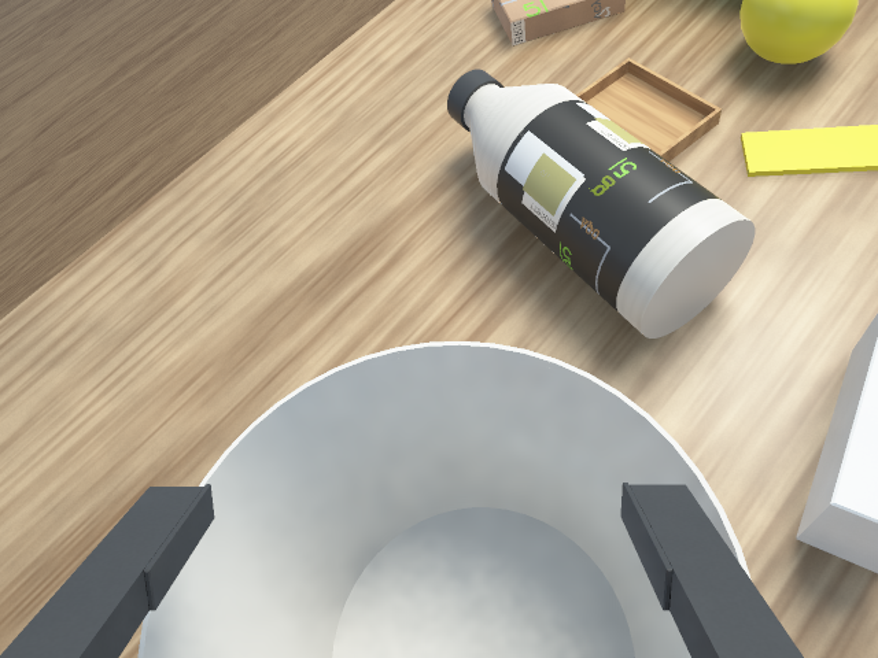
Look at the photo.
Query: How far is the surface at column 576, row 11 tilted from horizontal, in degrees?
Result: 90 degrees.
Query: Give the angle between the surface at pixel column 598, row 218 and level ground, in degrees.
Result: 41 degrees.
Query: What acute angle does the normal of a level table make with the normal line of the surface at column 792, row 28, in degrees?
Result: 76 degrees.
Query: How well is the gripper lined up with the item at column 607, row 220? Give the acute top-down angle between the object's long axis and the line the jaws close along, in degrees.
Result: 55 degrees.
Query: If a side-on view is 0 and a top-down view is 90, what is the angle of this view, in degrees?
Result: 57 degrees.
